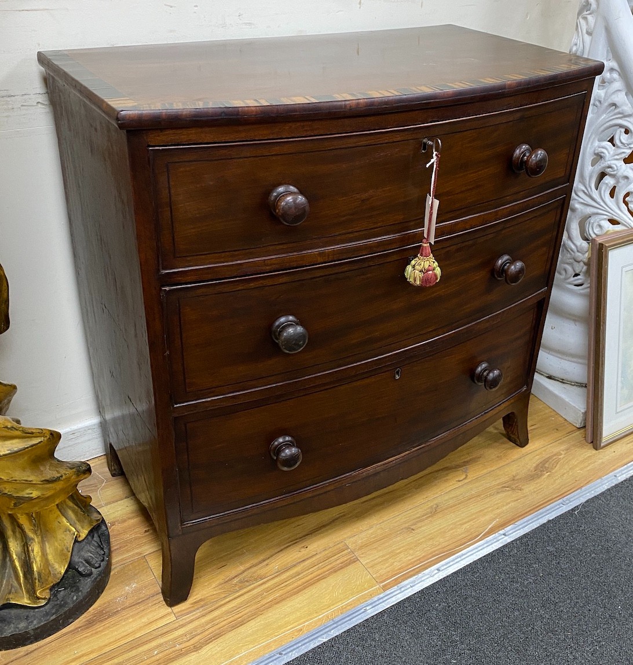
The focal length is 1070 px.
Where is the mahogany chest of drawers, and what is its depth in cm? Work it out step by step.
Pixel: (310, 257)
Endpoints: (106, 441), (546, 50)
Apparent size = sqrt((546 - 106)**2 + (441 - 50)**2) = 589 px
Real size ~ 99.5 cm
Distance from the camera = focal length * real size / apparent size = 1070 * 99.5 / 589 = 180.8 cm
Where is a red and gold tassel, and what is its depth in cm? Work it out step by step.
Pixel: (424, 257)
Endpoints: (422, 286), (436, 138)
Apparent size = sqrt((436 - 422)**2 + (286 - 138)**2) = 149 px
Real size ~ 24.8 cm
Distance from the camera = focal length * real size / apparent size = 1070 * 24.8 / 149 = 178.1 cm
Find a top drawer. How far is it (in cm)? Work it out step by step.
Pixel: (348, 183)
Endpoints: (159, 216), (575, 143)
Apparent size = sqrt((575 - 159)**2 + (216 - 143)**2) = 422 px
Real size ~ 66.6 cm
Distance from the camera = focal length * real size / apparent size = 1070 * 66.6 / 422 = 168.9 cm
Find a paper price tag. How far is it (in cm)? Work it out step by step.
Pixel: (431, 221)
Endpoints: (429, 242), (430, 195)
Apparent size = sqrt((430 - 429)**2 + (242 - 195)**2) = 47 px
Real size ~ 7.9 cm
Distance from the camera = focal length * real size / apparent size = 1070 * 7.9 / 47 = 179.9 cm
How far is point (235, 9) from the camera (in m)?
2.072
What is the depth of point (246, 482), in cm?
189.4
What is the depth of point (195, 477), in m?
1.841
